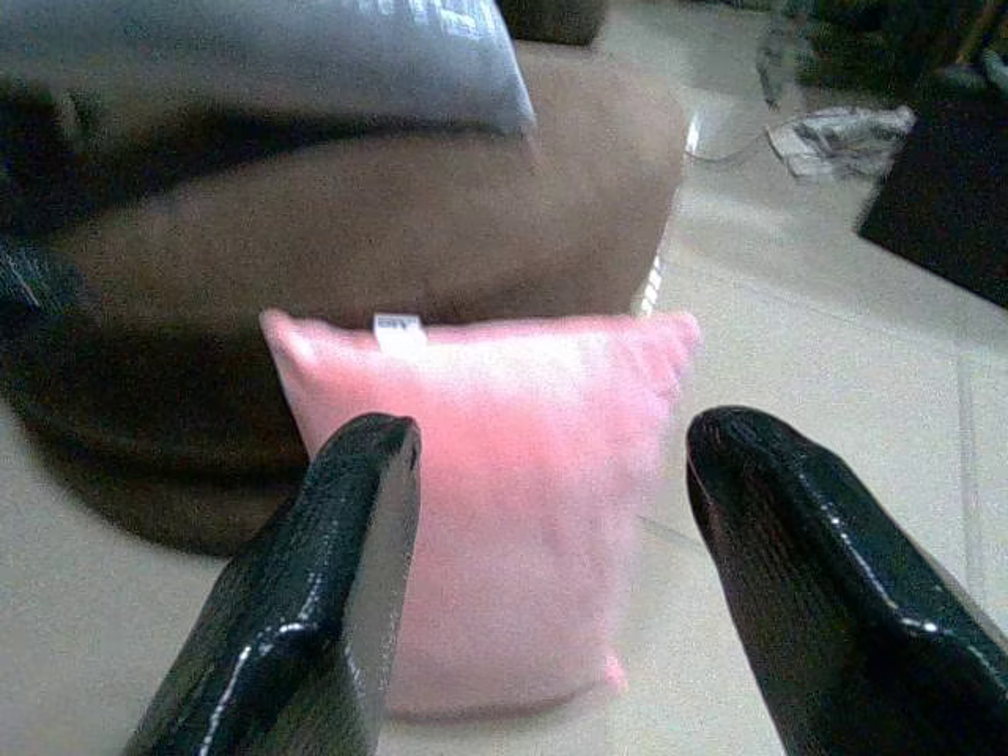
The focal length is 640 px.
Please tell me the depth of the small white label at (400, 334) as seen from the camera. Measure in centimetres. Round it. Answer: Somewhere near 41 centimetres.
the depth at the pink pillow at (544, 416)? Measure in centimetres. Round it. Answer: I'd say 41 centimetres.
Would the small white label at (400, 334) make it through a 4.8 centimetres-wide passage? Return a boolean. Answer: true
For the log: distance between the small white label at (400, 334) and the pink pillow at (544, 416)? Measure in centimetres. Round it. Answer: Around 11 centimetres, point to point.
